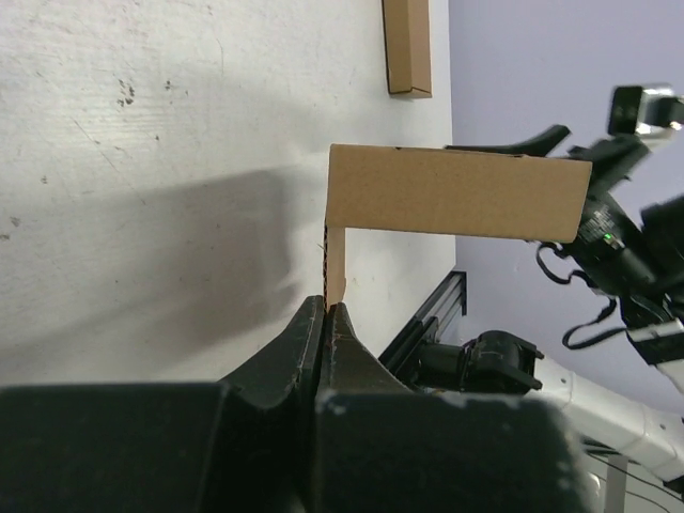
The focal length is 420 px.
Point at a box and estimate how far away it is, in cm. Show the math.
Position in the image: (383, 187)
Endpoints: (326, 225), (574, 236)
Size in the image = √((574 − 326)² + (236 − 225)²) = 248 px
Real size ≈ 7.5 cm
Distance from the camera = focal length × real size ÷ size in the image = 420 × 7.5 ÷ 248 = 12.7 cm
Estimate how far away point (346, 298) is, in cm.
39.9
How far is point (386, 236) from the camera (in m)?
0.480
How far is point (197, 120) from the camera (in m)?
0.230
